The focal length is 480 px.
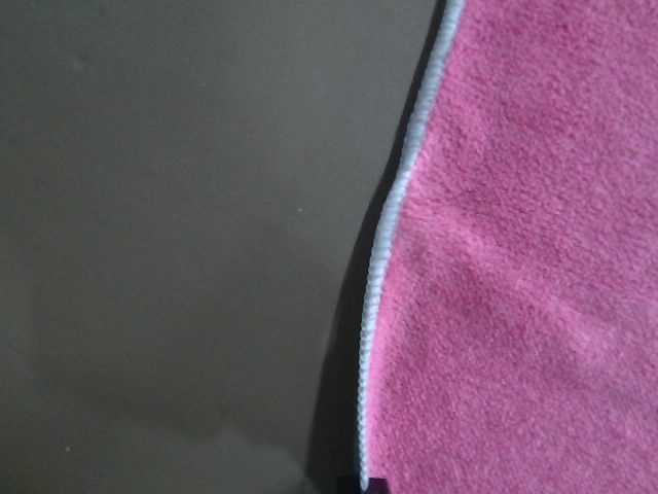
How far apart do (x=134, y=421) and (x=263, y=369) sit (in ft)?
0.154

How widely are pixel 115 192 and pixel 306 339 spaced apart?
3.18 inches

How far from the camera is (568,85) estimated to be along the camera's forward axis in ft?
0.554

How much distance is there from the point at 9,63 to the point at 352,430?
0.168 metres

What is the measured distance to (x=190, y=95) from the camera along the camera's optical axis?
159 millimetres

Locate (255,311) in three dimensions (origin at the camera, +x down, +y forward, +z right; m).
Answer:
(0.021, 0.165, -0.025)

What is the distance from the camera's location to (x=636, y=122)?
0.172 meters

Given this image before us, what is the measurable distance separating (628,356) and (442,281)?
0.251 ft

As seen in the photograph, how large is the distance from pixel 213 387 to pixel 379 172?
94mm

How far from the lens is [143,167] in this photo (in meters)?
0.159

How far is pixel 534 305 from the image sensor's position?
170 millimetres

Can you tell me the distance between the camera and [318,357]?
6.58 inches

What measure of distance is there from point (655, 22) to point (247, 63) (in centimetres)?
14.6

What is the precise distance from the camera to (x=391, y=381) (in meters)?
0.170

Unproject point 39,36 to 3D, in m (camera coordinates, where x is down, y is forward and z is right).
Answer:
(-0.069, 0.154, -0.094)

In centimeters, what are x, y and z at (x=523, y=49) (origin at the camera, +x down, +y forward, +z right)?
(-7.0, 16.7, 6.8)

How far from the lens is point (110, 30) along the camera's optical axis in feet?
0.511

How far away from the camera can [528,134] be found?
0.553 ft
